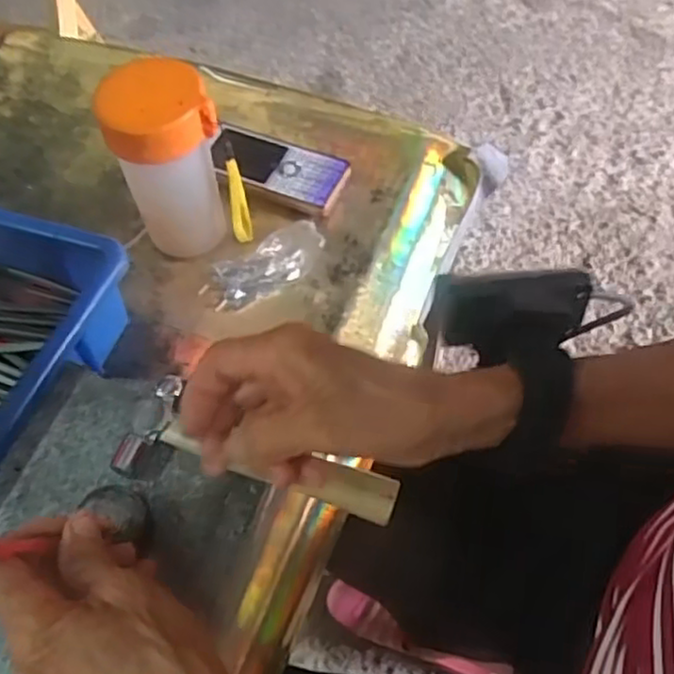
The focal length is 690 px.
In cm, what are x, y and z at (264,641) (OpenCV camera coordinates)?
(-4.3, 18.0, 39.9)

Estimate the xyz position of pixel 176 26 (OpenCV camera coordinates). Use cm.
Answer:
(-37.1, -71.2, 161.4)

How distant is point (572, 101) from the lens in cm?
143.1

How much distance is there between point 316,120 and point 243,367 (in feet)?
1.189

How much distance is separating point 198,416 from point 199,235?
0.237m

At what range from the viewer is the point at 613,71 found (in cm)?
146.5

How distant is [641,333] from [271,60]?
0.934 metres

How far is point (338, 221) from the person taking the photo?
555 mm

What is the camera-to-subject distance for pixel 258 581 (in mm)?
406

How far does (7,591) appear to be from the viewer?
25.3cm

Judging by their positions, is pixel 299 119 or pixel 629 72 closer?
pixel 299 119

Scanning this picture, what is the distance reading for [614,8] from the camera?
5.137 feet

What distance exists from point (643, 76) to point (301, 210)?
1.182 m

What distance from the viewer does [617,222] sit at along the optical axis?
124.4 cm

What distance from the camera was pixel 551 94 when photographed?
1.446m

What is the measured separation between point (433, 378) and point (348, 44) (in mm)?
1423

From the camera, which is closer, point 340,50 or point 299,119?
point 299,119

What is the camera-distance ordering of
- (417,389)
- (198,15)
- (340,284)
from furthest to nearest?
(198,15) → (340,284) → (417,389)

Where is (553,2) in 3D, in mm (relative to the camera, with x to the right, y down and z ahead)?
(474, -734, 1592)

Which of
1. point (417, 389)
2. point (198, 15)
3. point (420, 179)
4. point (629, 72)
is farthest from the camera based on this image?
point (198, 15)

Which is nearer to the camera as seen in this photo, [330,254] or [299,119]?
[330,254]

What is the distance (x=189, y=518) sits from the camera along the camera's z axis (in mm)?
358

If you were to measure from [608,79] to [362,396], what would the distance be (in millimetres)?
1399
